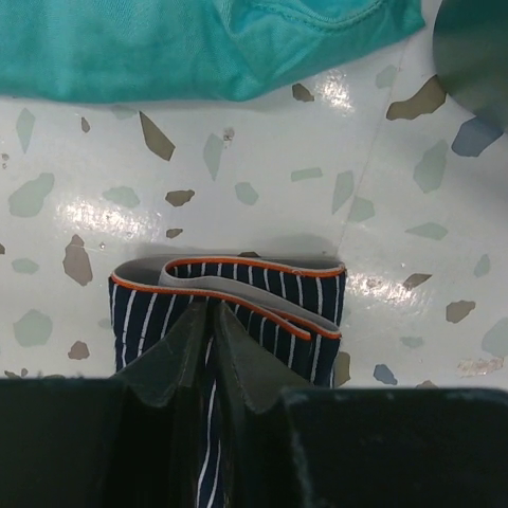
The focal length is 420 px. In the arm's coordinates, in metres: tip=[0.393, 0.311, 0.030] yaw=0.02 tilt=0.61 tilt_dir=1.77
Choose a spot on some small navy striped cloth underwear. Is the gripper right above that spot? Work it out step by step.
Small navy striped cloth underwear: at (286, 302)
Where the gripper would land: (207, 310)
Offset right in the image ≈ 0.027 m
Offset up in the image ≈ 0.003 m
Image right, in the arm's axes = (cos(yaw), sin(yaw)) = (cos(0.02), sin(0.02)) = (1.000, 0.020)
Image up, in the arm's axes = (-sin(yaw), cos(yaw)) = (-0.020, 1.000)
Move = offset right × image right + offset up × image up = 0.027 × (1.000, 0.020) + 0.003 × (-0.020, 1.000) = (0.027, 0.004) m
Target = tip + move = (0.393, 0.311) + (0.027, 0.004) = (0.420, 0.315) m
Distance to move = √(0.027² + 0.004²) = 0.027 m
Lined up (within 0.02 m)? 0.027 ≥ 0.02, so no
